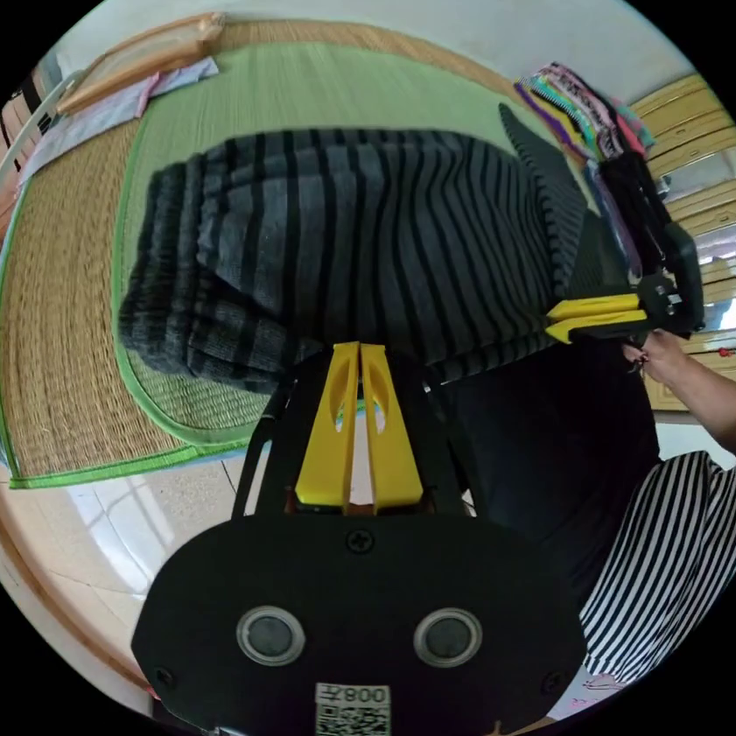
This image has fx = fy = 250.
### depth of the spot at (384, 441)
3.1in.

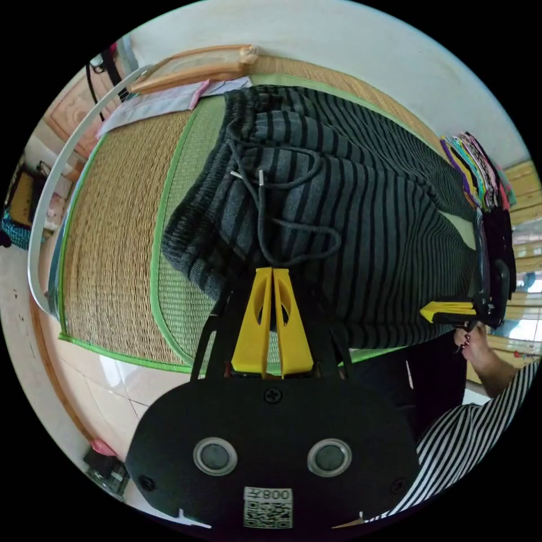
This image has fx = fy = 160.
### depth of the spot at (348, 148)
8.0in.

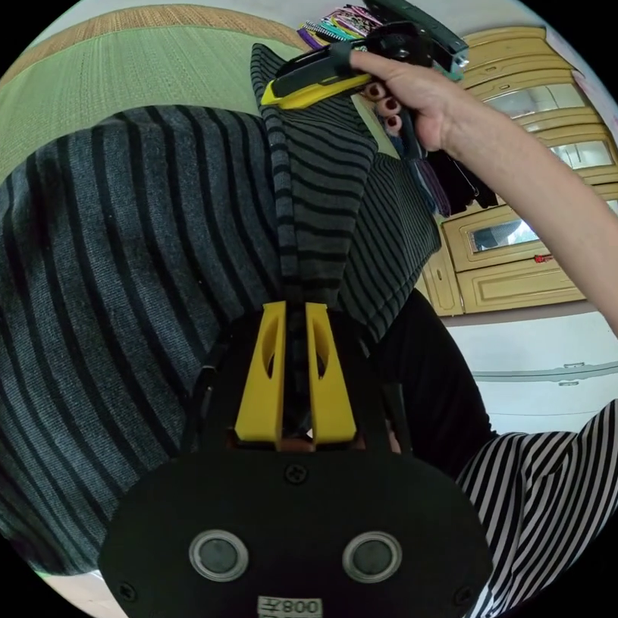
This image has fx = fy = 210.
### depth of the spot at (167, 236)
3.3in.

